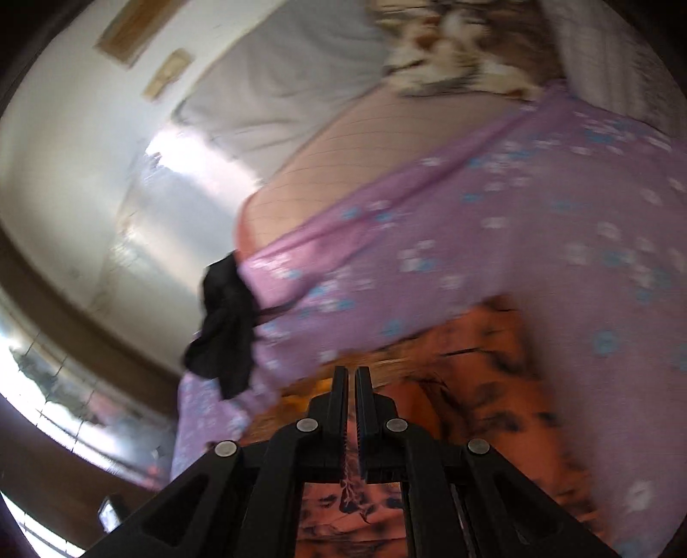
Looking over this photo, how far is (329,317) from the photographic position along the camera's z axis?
1.382 feet

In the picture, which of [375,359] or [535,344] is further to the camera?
[375,359]

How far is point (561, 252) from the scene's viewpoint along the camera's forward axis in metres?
0.202

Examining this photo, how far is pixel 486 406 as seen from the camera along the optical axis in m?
0.171

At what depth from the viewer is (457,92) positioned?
33.0cm

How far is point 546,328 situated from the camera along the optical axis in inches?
7.27

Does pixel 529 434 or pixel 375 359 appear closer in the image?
pixel 529 434

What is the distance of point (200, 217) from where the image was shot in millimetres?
722

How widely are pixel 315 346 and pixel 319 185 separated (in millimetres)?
291

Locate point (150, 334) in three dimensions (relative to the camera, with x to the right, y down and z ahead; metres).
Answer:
(-0.987, 0.162, 1.039)

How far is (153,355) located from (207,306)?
68.0cm

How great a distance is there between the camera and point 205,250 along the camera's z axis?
31.64 inches

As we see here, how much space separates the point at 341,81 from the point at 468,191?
1.242 feet

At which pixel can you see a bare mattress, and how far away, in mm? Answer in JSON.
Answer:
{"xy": [365, 159], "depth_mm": 418}

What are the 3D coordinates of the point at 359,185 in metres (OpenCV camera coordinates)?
(0.020, -0.204, 0.427)

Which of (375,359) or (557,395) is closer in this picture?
(557,395)

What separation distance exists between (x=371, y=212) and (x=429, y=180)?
0.380ft

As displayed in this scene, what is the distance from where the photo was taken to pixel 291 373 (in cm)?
40.8

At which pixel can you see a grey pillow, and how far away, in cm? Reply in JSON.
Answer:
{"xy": [279, 95], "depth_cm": 44.1}
